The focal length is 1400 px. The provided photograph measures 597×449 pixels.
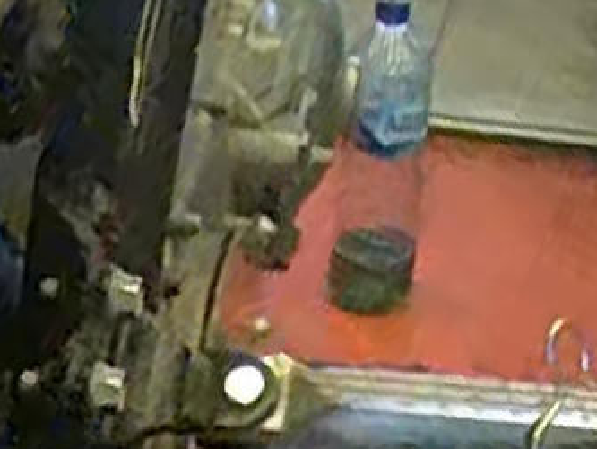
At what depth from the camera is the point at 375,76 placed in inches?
55.78

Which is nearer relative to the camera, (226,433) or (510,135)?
(226,433)

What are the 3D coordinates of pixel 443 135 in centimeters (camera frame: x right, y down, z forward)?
(18.2, -11.1, 174.4)

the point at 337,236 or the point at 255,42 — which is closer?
the point at 255,42

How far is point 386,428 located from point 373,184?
1054 mm

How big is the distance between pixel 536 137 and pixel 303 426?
1.403 m

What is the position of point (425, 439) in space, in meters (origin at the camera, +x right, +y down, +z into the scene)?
(0.038, 0.064, 0.414)

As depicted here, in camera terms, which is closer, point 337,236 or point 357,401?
point 357,401

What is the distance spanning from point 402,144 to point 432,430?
1002 millimetres

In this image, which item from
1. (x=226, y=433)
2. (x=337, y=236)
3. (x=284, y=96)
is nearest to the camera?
(x=226, y=433)

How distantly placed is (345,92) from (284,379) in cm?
48.3

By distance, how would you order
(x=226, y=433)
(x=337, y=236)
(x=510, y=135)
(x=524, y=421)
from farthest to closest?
1. (x=510, y=135)
2. (x=337, y=236)
3. (x=226, y=433)
4. (x=524, y=421)

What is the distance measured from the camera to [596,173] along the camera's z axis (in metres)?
1.845

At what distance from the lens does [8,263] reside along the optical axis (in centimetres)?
52.0

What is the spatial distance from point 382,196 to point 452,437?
3.625 ft

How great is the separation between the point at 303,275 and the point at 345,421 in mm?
879

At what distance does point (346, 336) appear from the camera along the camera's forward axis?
52.28 inches

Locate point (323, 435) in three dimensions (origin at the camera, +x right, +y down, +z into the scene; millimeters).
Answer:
(8, 65, 429)

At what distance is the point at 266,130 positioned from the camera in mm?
740

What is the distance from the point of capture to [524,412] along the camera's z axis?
0.400 metres

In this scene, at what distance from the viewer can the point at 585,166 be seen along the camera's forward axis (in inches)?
74.19

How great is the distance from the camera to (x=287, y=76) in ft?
2.549

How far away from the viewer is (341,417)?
16.60 inches
